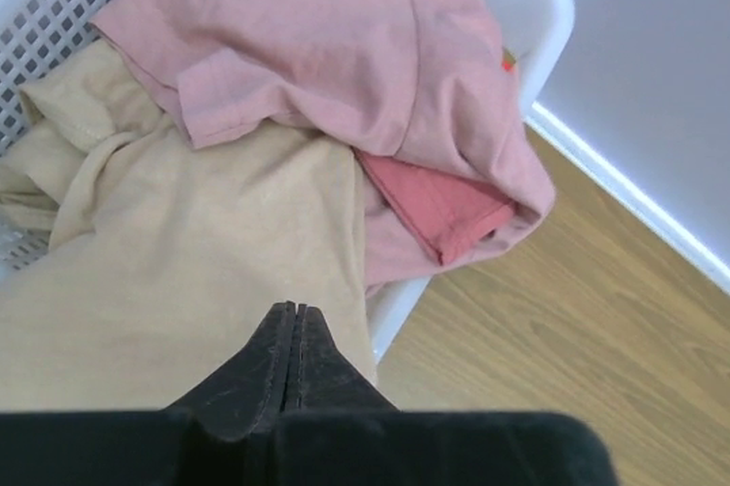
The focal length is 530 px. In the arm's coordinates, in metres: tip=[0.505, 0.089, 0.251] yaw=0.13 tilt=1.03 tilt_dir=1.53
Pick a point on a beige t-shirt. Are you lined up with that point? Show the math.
Beige t-shirt: pixel (194, 250)
Where the gripper would land if lowered straight down: (247, 316)
Gap right in the picture ~ -0.024 m
Gap up in the picture ~ 0.029 m
Picture right, in the arm's axes = (cos(yaw), sin(yaw)) = (cos(0.13), sin(0.13)) = (0.992, 0.130)
Picture up, in the arm's axes = (-sin(yaw), cos(yaw)) = (-0.130, 0.992)
Move = gap right * picture right + gap up * picture up = -0.024 * (0.992, 0.130) + 0.029 * (-0.130, 0.992) = (-0.028, 0.026) m
Target = tip + move = (0.505, 0.089) + (-0.028, 0.026) = (0.477, 0.115) m
Length of the move = sqrt((-0.028)**2 + 0.026**2) = 0.038 m
Lined up (within 0.02 m)? 0.038 >= 0.02, so no
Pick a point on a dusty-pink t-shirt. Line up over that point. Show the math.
Dusty-pink t-shirt: pixel (315, 45)
Where the gripper would land if lowered straight down: (247, 316)
Gap right in the picture ~ 0.038 m
Gap up in the picture ~ 0.147 m
Picture right, in the arm's axes = (cos(yaw), sin(yaw)) = (cos(0.13), sin(0.13)) = (0.992, 0.130)
Picture up, in the arm's axes = (-sin(yaw), cos(yaw)) = (-0.130, 0.992)
Move = gap right * picture right + gap up * picture up = 0.038 * (0.992, 0.130) + 0.147 * (-0.130, 0.992) = (0.019, 0.151) m
Target = tip + move = (0.505, 0.089) + (0.019, 0.151) = (0.524, 0.240) m
Length of the move = sqrt(0.019**2 + 0.151**2) = 0.152 m
Already lined up (within 0.02 m)? 0.152 >= 0.02, so no
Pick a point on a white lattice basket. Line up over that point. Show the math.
White lattice basket: pixel (532, 4)
Where the gripper would land if lowered straight down: (247, 316)
Gap right in the picture ~ 0.185 m
Gap up in the picture ~ 0.199 m
Picture right, in the arm's axes = (cos(yaw), sin(yaw)) = (cos(0.13), sin(0.13)) = (0.992, 0.130)
Picture up, in the arm's axes = (-sin(yaw), cos(yaw)) = (-0.130, 0.992)
Move = gap right * picture right + gap up * picture up = 0.185 * (0.992, 0.130) + 0.199 * (-0.130, 0.992) = (0.158, 0.221) m
Target = tip + move = (0.505, 0.089) + (0.158, 0.221) = (0.663, 0.310) m
Length of the move = sqrt(0.158**2 + 0.221**2) = 0.272 m
Already lined up (within 0.02 m)? 0.272 >= 0.02, so no
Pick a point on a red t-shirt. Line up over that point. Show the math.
Red t-shirt: pixel (437, 201)
Where the gripper would land if lowered straight down: (247, 316)
Gap right in the picture ~ 0.103 m
Gap up in the picture ~ 0.061 m
Picture right, in the arm's axes = (cos(yaw), sin(yaw)) = (cos(0.13), sin(0.13)) = (0.992, 0.130)
Picture up, in the arm's axes = (-sin(yaw), cos(yaw)) = (-0.130, 0.992)
Move = gap right * picture right + gap up * picture up = 0.103 * (0.992, 0.130) + 0.061 * (-0.130, 0.992) = (0.094, 0.074) m
Target = tip + move = (0.505, 0.089) + (0.094, 0.074) = (0.599, 0.163) m
Length of the move = sqrt(0.094**2 + 0.074**2) = 0.120 m
Already lined up (within 0.02 m)? 0.120 >= 0.02, so no
